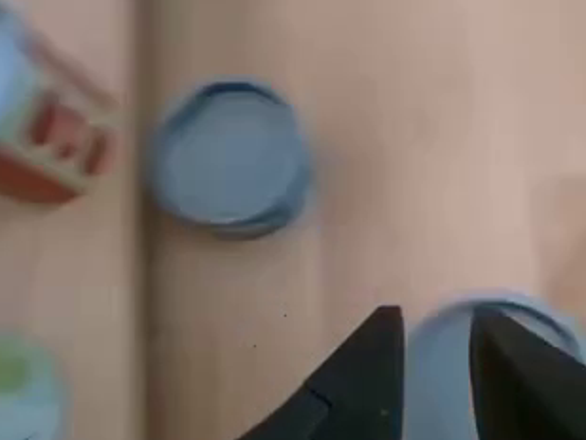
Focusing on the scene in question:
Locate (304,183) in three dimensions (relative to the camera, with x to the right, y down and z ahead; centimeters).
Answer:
(0.6, -1.6, 26.1)

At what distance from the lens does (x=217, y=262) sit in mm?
279

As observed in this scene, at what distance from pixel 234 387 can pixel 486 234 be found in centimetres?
12.6

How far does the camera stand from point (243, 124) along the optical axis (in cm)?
26.5

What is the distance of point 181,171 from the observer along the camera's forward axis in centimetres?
26.5

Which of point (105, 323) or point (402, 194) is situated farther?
point (402, 194)

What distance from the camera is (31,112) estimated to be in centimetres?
21.0

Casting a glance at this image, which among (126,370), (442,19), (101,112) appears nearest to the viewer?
(126,370)

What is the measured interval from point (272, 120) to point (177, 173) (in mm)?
45

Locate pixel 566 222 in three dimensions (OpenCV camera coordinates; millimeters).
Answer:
(118, 1, 252)

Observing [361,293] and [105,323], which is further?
[361,293]

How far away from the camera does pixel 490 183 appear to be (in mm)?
263

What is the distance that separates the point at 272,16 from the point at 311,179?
8.8 cm

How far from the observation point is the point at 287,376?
0.260 meters

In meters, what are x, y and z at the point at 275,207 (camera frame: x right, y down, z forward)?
(-0.006, -0.005, 0.254)

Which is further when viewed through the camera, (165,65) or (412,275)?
(165,65)

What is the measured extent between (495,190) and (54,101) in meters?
0.177

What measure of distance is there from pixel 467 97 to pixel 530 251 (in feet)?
0.251

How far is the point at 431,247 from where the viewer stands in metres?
0.262

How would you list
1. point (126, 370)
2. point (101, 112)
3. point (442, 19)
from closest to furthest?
point (126, 370) → point (101, 112) → point (442, 19)

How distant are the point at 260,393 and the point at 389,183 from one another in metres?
0.107

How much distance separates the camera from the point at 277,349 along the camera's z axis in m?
0.264

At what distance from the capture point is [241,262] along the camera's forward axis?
0.908 ft
